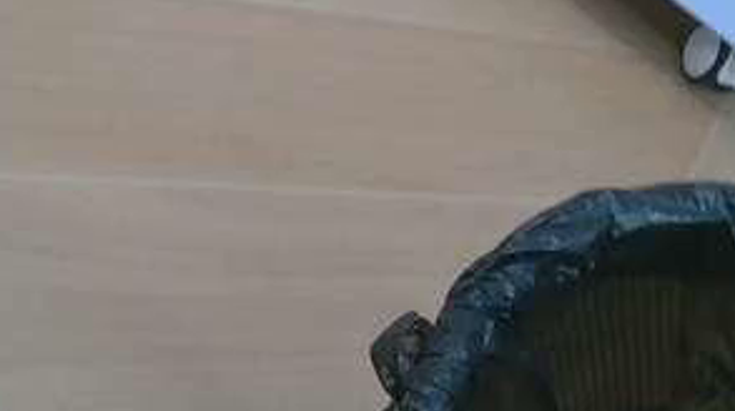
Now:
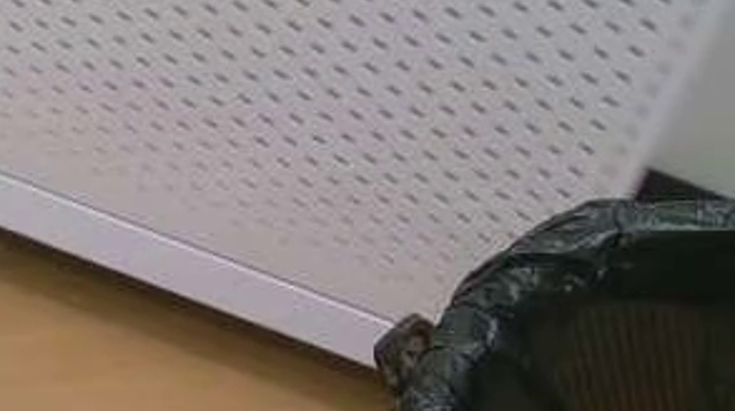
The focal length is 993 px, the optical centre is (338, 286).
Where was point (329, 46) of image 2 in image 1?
out of view
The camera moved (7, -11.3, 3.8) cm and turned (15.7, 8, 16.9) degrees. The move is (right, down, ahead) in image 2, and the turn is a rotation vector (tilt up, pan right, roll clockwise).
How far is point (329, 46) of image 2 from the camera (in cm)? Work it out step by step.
In image 1: out of view, so can't triangulate
Estimated depth ~ 59.2 cm
